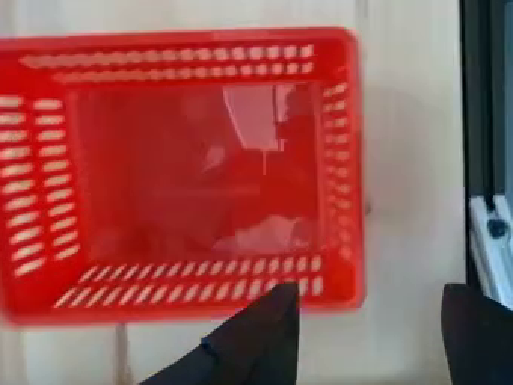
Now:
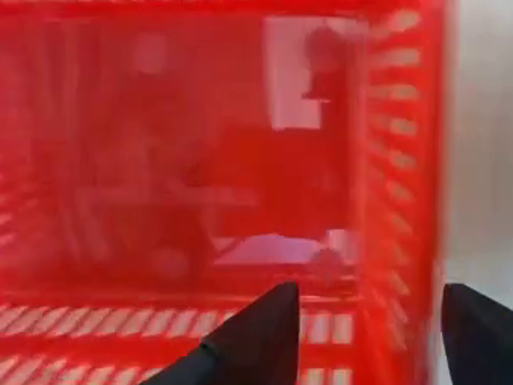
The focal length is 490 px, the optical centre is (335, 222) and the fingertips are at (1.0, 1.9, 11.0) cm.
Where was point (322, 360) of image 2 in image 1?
[306, 277]
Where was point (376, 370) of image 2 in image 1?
[336, 275]
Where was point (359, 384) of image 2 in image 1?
[327, 282]
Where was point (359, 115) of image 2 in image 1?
[317, 139]
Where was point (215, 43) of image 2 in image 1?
[236, 100]
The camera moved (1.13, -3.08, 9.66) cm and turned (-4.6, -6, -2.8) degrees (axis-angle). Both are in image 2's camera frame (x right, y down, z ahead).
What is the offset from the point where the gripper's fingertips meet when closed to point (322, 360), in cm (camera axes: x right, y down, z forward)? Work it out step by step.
Same point in image 1: (306, 277)
Lens distortion: small
Without the rotation = (306, 277) rotated by (4.6, 6, 2.8) degrees = (356, 237)
Parallax in y = 237 - 360 = -123 px
Pixels from centre = 237 - 222 = 15 px
Depth = (focal length × move down - pixels from centre × move ahead) / parallax = (490 × (-3.08) - 15 × 9.66) / (-123) = (-1509.2 - 144.9) / (-123) = -1654.1 / (-123) = 13.4 cm
Right of the camera = (x - centre x) × depth / focal length = (322 - 335) × 13.4 / 490 = -0.4 cm
Down from the camera = (y - centre y) × depth / focal length = (360 - 222) × 13.4 / 490 = 3.8 cm
Offset = (right, down, depth) - fingertips = (-0.4, 3.8, 13.4) - (1.0, 1.9, 11.0) = (-1.4, 1.9, 2.4) cm
Between the fingers? no
